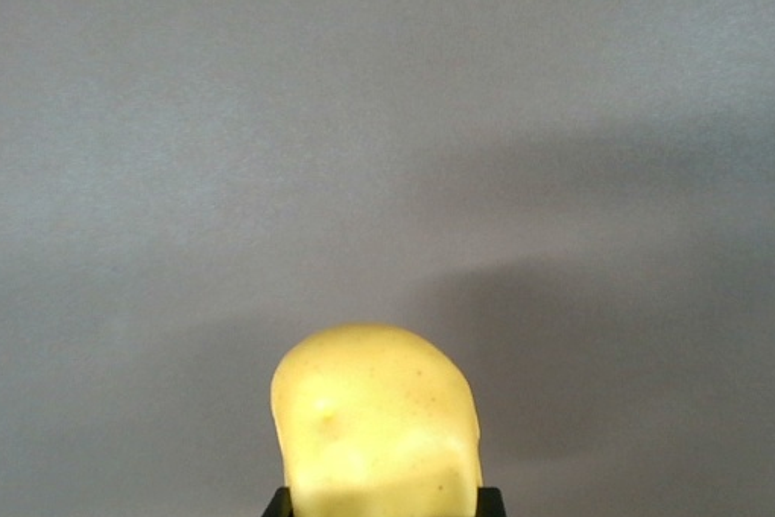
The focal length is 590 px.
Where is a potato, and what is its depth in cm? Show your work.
Pixel: (376, 417)
Edge pixels: (294, 509), (479, 486)
Size in pixels = sqrt((479 - 294)^2 + (509 - 486)^2) = 186 px
True size ≈ 4.5 cm
Distance = focal length * true size / size in pixels = 590 * 4.5 / 186 = 14.3 cm
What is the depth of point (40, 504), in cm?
28.0
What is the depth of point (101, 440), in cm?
27.1
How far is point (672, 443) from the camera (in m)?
0.27
